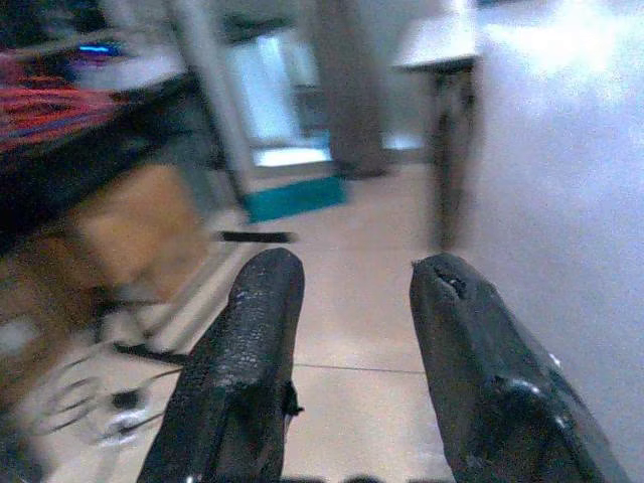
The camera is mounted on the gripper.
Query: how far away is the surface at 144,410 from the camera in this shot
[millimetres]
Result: 1037 mm, roughly.
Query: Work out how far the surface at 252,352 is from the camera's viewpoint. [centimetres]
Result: It's about 6.2 cm away.
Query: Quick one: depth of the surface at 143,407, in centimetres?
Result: I'd say 103.5 cm.
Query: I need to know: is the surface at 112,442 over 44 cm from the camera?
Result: yep
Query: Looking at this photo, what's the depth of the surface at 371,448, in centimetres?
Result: Close to 88.9 cm.
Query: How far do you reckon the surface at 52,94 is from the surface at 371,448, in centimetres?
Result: About 108.2 cm apart.
